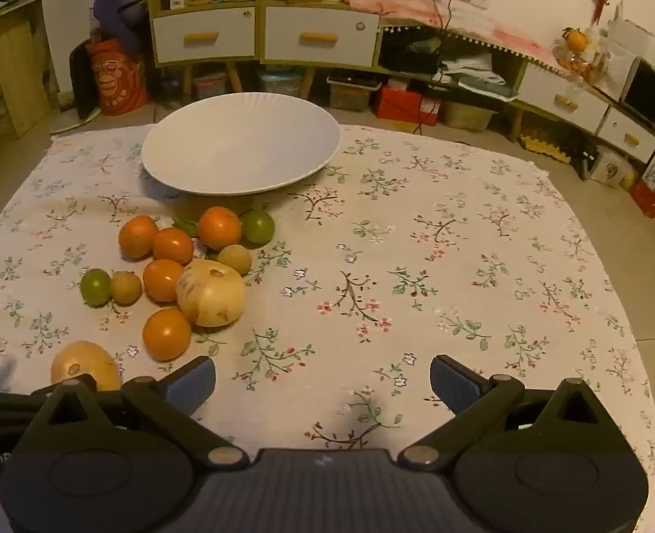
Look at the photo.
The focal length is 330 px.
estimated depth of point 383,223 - 30 cm
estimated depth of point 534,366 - 22 cm
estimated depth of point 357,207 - 31 cm
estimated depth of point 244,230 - 27 cm
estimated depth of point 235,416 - 18 cm
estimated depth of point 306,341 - 22 cm
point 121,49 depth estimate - 87 cm
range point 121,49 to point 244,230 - 123 cm
